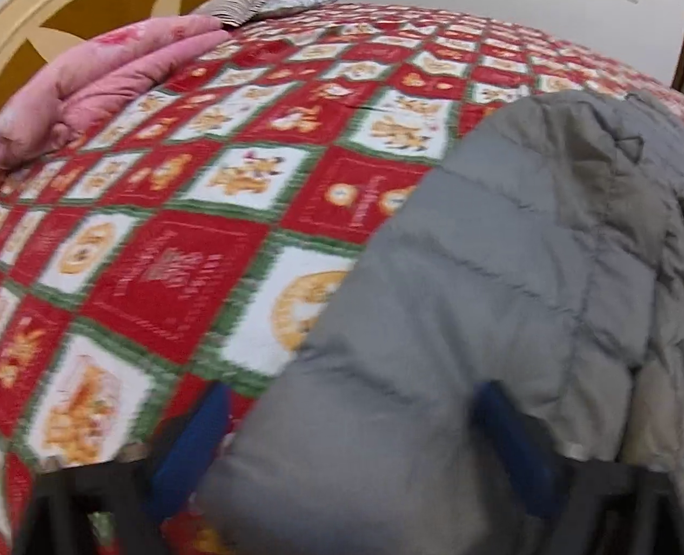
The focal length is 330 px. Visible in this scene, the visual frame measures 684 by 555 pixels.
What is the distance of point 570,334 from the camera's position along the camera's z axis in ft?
0.384

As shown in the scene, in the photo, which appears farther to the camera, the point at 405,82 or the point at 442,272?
the point at 405,82

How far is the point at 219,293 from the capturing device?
0.512 ft

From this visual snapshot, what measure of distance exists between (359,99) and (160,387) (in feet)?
1.010

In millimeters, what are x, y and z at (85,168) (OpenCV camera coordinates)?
(-302, -132, 287)

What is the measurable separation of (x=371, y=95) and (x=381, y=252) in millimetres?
242

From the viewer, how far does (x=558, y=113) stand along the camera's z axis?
19.3cm

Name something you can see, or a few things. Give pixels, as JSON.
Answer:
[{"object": "striped pillow", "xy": [259, 3]}, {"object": "pink folded quilt", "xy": [86, 87]}]

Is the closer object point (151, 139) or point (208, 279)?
point (208, 279)

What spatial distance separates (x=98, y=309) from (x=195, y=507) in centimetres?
12.6

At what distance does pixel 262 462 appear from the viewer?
0.098 m

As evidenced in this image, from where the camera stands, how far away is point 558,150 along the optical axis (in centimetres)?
18.6

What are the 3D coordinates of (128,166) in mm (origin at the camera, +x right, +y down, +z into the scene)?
(-211, -112, 264)

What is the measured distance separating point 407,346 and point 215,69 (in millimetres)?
545

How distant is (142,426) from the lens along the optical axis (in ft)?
0.367

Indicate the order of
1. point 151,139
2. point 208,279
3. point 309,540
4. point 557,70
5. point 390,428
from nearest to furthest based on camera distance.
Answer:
1. point 309,540
2. point 390,428
3. point 208,279
4. point 151,139
5. point 557,70

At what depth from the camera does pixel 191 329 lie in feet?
0.469

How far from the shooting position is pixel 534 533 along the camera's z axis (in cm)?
7.3
